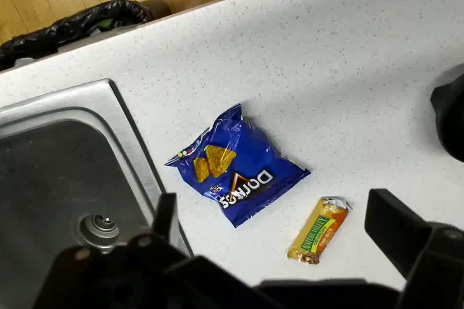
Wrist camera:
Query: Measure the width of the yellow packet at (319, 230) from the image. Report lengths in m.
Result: About 0.044m across.
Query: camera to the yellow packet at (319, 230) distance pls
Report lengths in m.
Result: Roughly 0.513m from the viewpoint.
